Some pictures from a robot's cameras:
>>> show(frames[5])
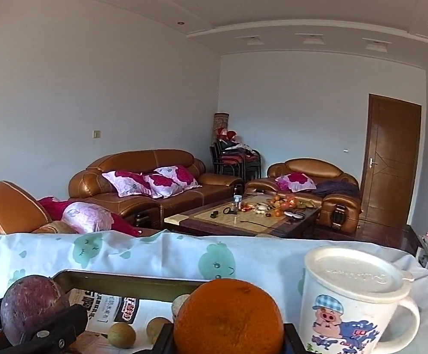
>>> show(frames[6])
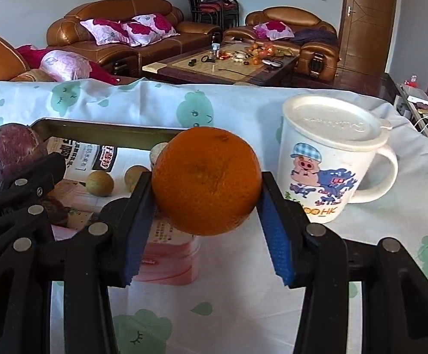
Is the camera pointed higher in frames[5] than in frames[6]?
Yes.
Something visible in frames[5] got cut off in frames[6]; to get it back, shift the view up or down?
Up.
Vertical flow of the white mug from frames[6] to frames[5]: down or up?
Down.
